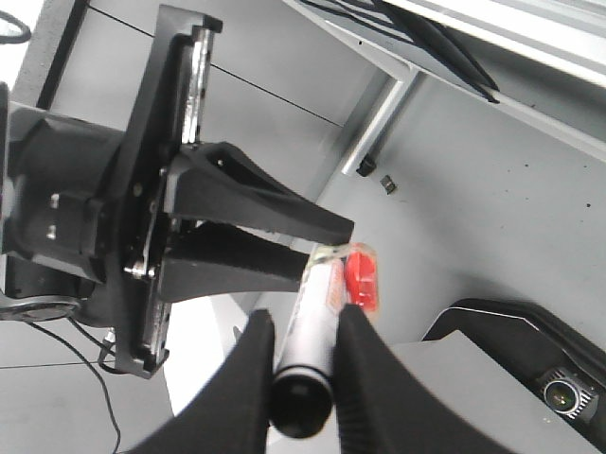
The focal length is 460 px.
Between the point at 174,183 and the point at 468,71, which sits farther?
the point at 468,71

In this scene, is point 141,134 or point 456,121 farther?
point 456,121

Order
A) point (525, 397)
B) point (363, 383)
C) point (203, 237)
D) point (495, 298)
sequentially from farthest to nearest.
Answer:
point (495, 298) → point (525, 397) → point (203, 237) → point (363, 383)

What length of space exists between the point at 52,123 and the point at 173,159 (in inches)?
2.00

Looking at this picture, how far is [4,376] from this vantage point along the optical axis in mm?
1125

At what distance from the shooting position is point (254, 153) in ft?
3.685

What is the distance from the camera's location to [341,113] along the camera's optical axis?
1193 mm

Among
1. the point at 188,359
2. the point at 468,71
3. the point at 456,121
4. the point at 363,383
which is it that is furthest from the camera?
the point at 456,121

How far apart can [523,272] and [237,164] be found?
3.003 feet

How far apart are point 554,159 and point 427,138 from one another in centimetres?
30.4

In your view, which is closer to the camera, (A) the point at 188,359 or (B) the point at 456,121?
(A) the point at 188,359

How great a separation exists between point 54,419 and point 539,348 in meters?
1.267

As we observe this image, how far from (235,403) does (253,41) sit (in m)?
0.949

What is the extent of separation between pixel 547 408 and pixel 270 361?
0.843 m

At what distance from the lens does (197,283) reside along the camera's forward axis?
7.94 inches

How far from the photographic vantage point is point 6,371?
1119mm

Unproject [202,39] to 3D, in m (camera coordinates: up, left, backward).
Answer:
(0.072, 0.042, -0.189)

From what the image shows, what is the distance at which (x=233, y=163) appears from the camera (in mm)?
202

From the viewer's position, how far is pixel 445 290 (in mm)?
1083

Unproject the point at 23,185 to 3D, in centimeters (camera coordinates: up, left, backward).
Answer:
(1.2, 11.2, -18.4)

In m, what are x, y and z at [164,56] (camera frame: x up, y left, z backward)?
(0.064, 0.056, -0.185)

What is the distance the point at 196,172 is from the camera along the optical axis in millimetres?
182

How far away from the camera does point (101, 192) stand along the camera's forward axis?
0.588 ft
